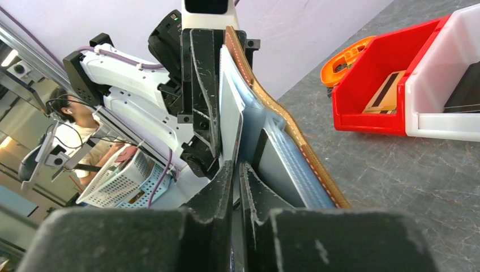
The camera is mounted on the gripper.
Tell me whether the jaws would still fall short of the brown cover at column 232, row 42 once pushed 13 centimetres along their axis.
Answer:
No.
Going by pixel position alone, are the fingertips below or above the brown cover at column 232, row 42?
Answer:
Below.
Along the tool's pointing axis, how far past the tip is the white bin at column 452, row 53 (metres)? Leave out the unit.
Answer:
0.21
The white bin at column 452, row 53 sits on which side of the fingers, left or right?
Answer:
right
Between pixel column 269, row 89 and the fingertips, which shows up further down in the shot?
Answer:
The fingertips.
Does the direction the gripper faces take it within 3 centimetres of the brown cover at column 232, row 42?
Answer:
No.
